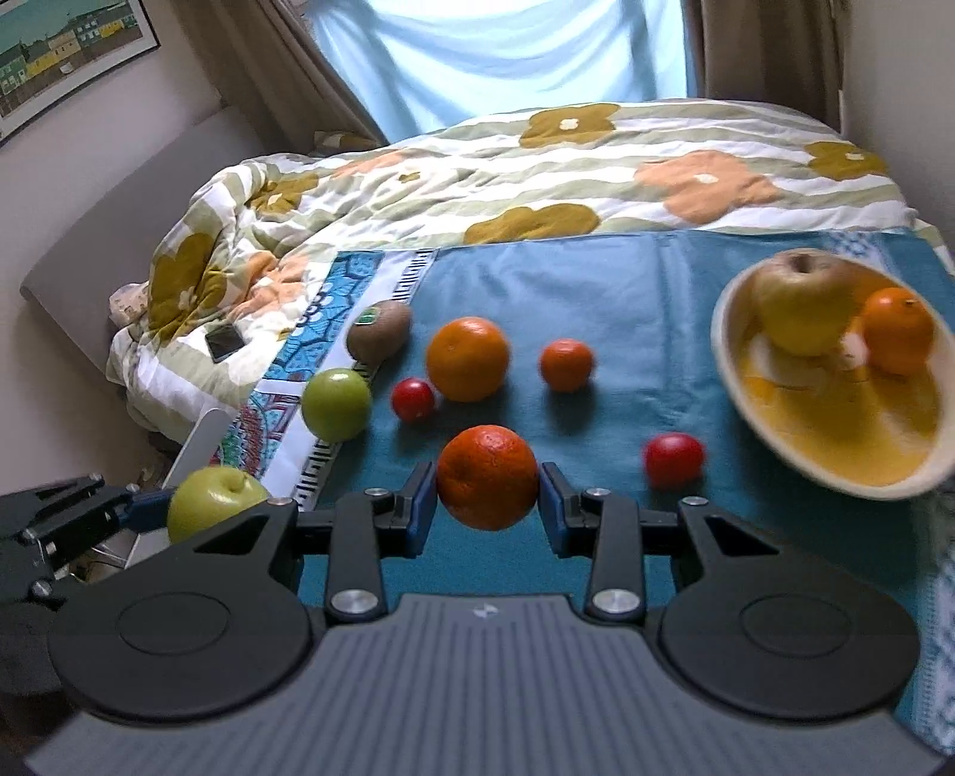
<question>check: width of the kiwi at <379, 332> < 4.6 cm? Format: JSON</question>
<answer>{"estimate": false}</answer>
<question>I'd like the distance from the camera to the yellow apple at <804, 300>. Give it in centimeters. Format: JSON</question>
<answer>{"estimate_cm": 21.4}</answer>
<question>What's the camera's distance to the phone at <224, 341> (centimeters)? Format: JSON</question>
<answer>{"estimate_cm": 85.0}</answer>
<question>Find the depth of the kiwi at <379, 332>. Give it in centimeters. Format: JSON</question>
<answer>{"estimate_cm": 34.5}</answer>
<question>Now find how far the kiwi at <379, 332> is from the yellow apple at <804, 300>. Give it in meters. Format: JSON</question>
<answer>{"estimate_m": 0.304}</answer>
